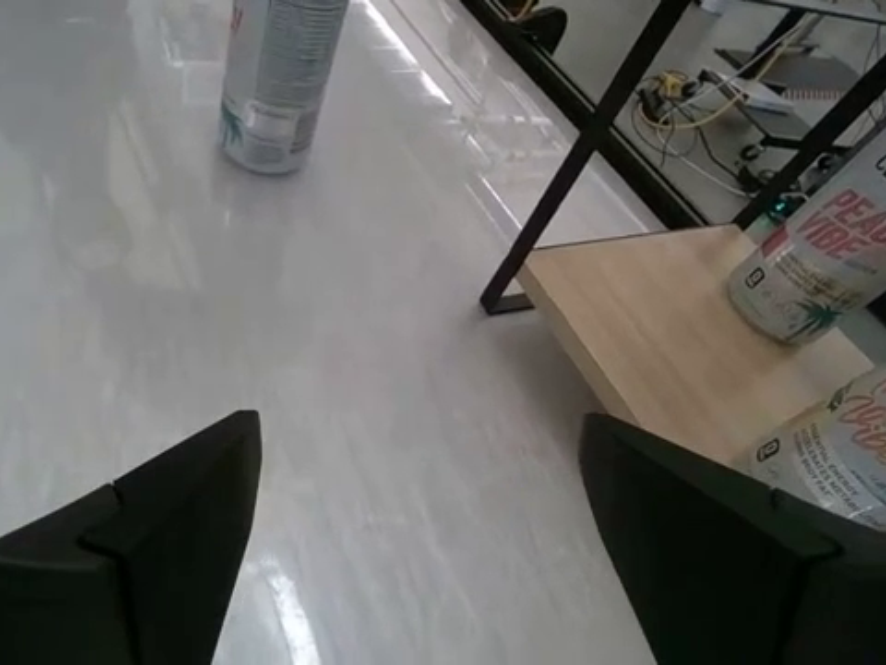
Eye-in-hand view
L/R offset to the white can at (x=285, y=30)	left 5.3 cm
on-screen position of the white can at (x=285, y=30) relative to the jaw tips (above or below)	above
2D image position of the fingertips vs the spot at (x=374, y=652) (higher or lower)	higher
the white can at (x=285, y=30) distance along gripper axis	24.4 cm
